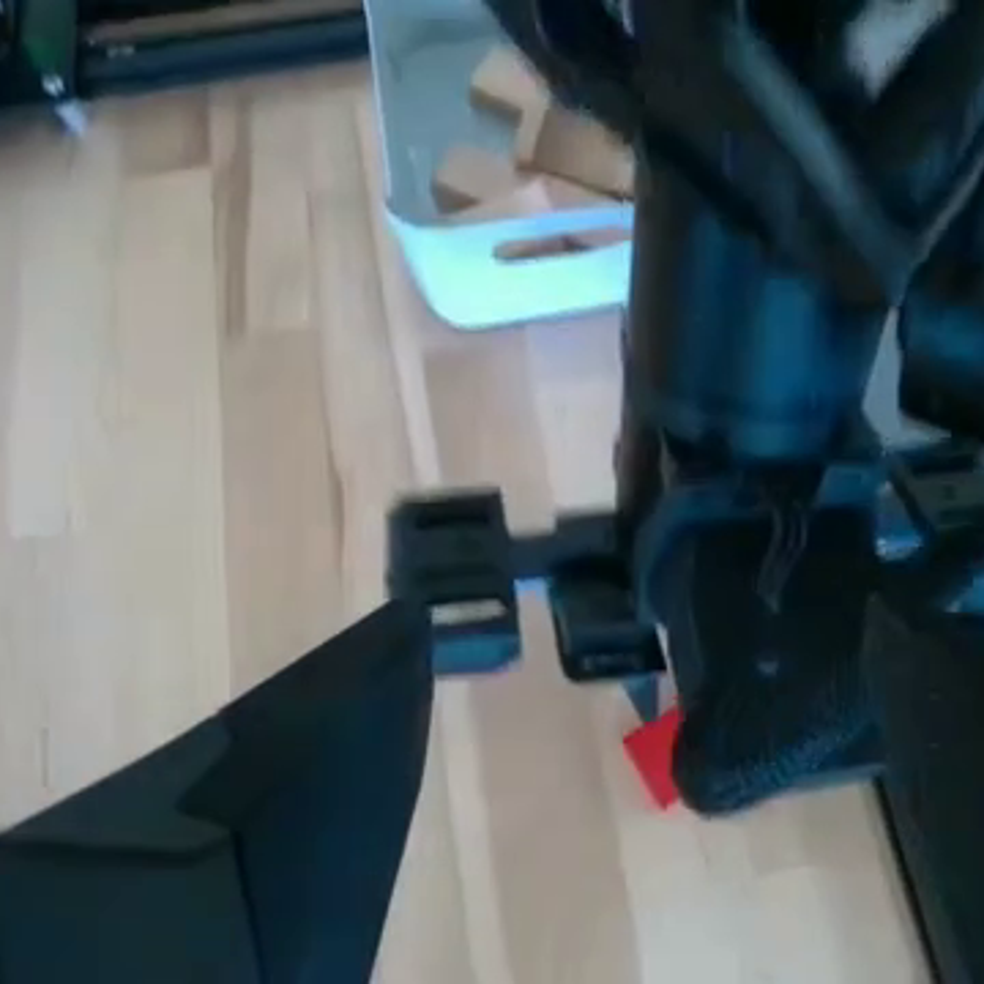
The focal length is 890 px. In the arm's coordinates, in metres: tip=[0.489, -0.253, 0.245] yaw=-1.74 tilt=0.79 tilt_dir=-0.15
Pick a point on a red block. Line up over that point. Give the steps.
Red block: pixel (649, 742)
Where the gripper would land: (613, 813)
Gap right in the picture ≈ 0.014 m
Gap up in the picture ≈ 0.025 m
Picture right, in the arm's axes = (cos(yaw), sin(yaw)) = (cos(-1.74), sin(-1.74)) = (-0.168, -0.986)
Picture up, in the arm's axes = (-sin(yaw), cos(yaw)) = (0.986, -0.168)
Move = gap right × picture right + gap up × picture up = 0.014 × (-0.168, -0.986) + 0.025 × (0.986, -0.168) = (0.022, -0.018) m
Goal = tip + move = (0.489, -0.253) + (0.022, -0.018) = (0.511, -0.271) m
Length of the move = √(0.022² + (-0.018)²) = 0.028 m
Lined up before moving (within 0.02 m)? 0.028 ≥ 0.02, so no
